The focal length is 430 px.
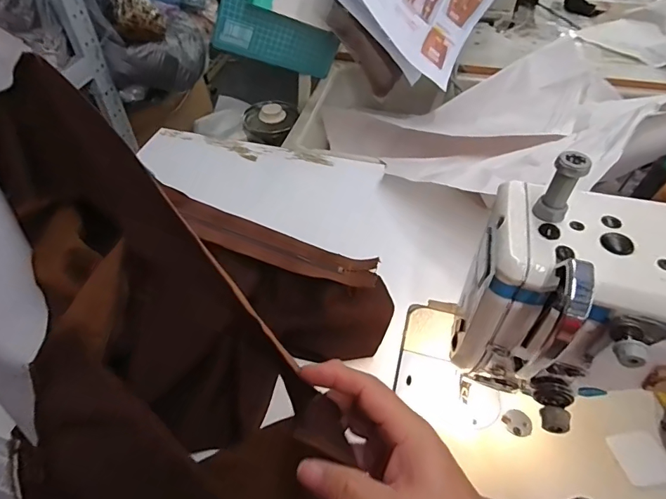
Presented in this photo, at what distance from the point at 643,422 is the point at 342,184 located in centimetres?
43.1

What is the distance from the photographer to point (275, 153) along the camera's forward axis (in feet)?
2.219

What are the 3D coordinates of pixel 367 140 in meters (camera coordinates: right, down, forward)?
(0.064, -0.207, 0.811)

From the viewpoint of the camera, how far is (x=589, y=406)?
0.409 m

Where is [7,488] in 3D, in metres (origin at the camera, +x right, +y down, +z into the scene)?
(-0.289, 0.212, 0.371)

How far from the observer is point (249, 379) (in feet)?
1.333

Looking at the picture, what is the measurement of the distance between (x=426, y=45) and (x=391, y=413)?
641 mm

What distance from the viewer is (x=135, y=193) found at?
1.119ft

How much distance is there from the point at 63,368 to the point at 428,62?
685mm

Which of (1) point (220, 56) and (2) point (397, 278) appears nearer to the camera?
(2) point (397, 278)

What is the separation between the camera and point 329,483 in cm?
24.9

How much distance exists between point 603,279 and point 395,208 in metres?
0.376

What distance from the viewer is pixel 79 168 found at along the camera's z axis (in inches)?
12.71

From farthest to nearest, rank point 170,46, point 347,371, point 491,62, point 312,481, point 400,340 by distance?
point 170,46 > point 491,62 > point 400,340 > point 347,371 > point 312,481

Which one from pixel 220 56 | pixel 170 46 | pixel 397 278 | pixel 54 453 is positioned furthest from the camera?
pixel 220 56

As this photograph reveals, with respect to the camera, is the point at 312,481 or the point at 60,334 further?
the point at 60,334

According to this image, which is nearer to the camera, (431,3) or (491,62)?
(431,3)

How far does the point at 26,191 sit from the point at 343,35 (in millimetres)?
532

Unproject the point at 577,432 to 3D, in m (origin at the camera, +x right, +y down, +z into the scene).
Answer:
(0.219, 0.165, 0.397)

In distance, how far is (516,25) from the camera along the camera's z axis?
1.058 metres

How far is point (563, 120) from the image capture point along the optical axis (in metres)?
0.663

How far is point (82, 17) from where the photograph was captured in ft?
3.692

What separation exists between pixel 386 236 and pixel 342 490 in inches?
14.52
